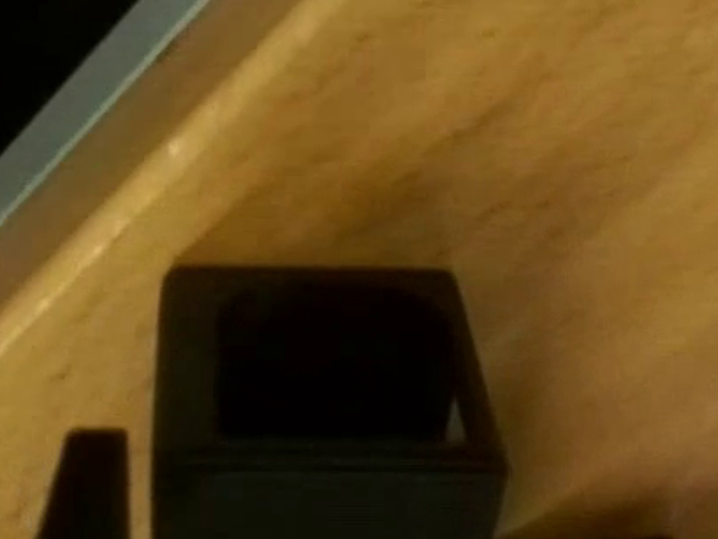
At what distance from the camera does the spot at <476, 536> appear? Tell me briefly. 0.161 meters.
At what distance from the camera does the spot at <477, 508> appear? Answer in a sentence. The camera is 0.159 meters from the spot at <477, 508>.
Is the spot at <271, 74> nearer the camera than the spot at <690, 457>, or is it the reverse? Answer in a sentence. The spot at <271, 74> is closer.
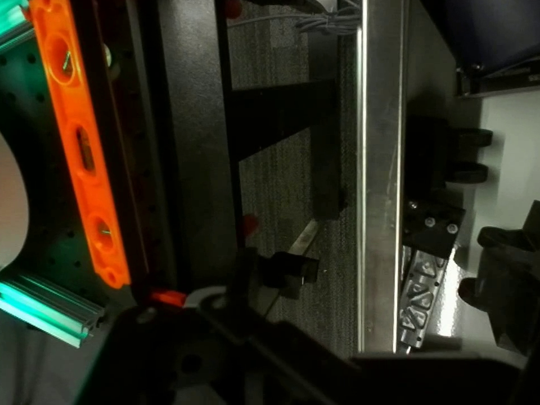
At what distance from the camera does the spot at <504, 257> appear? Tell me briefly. 0.143 meters.
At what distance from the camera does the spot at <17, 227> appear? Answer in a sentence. The camera is 0.297 meters from the spot at <17, 227>.
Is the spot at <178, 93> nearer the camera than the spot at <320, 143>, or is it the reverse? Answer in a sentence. The spot at <178, 93> is closer.
